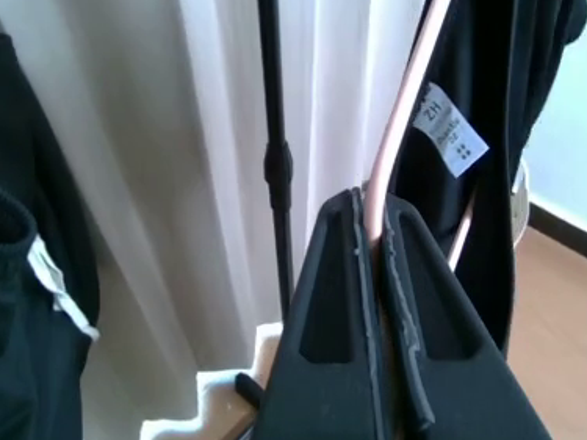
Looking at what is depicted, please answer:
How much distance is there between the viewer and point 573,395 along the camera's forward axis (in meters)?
1.221

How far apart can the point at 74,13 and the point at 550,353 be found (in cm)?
132.8

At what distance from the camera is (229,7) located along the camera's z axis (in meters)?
0.652

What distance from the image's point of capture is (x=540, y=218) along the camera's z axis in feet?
5.004

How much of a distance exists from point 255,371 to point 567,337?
857 mm

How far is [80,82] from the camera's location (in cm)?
60.3

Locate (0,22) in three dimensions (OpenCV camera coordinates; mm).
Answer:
(-282, -191, 506)

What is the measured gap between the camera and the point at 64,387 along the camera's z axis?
40.4cm

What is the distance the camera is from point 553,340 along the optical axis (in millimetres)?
1331

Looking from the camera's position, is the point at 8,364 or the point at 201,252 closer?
the point at 8,364

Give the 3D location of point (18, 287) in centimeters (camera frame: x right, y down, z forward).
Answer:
(-18.1, 4.4, 34.2)

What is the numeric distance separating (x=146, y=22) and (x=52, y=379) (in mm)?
414

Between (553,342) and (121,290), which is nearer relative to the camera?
(121,290)

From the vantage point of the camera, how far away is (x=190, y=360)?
1149mm

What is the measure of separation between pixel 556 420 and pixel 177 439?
3.013 feet

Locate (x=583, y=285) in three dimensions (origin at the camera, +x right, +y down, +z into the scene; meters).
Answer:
(0.871, 0.198, 1.449)

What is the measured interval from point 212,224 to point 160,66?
300mm

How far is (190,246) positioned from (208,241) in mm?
33

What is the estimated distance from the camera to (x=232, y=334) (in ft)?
3.716

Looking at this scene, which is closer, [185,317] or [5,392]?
[5,392]

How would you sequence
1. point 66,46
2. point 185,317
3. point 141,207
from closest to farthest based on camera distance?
1. point 66,46
2. point 141,207
3. point 185,317

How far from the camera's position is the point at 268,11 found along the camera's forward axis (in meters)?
0.456

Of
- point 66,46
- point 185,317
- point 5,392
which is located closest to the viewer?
point 5,392
